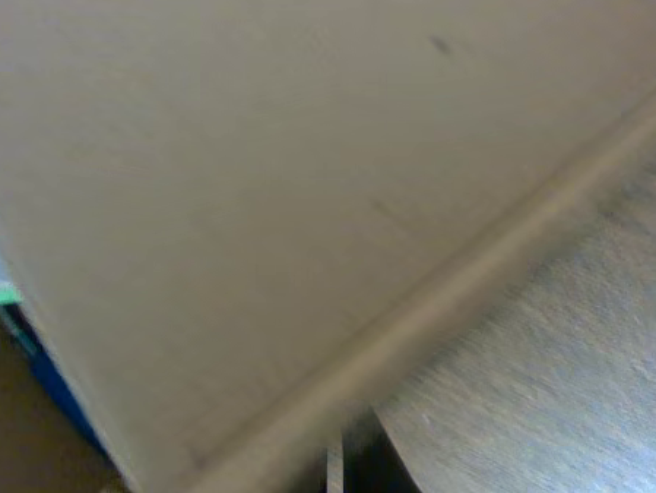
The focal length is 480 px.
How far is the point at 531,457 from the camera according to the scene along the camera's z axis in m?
0.134

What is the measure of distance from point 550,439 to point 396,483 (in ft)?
0.305

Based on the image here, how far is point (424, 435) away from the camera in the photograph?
0.482 ft

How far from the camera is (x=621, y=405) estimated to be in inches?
4.87

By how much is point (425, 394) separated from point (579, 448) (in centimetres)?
4.4

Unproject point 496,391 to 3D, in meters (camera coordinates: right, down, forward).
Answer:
(0.049, 0.042, 0.137)

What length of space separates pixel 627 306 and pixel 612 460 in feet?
0.137

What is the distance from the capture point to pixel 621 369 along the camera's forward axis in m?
0.123

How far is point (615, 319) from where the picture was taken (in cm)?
12.3

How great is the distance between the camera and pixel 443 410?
0.472ft

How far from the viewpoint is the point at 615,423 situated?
0.409 feet

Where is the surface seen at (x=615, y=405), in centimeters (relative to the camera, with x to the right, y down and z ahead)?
(7.7, 4.2, 12.4)

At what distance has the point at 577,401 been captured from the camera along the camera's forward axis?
12.8 cm

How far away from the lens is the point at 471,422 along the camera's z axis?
141 mm

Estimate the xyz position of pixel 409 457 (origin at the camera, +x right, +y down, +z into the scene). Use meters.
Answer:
(0.026, 0.066, 0.149)

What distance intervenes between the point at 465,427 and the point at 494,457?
0.44 inches

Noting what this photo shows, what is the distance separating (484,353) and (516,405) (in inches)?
0.67
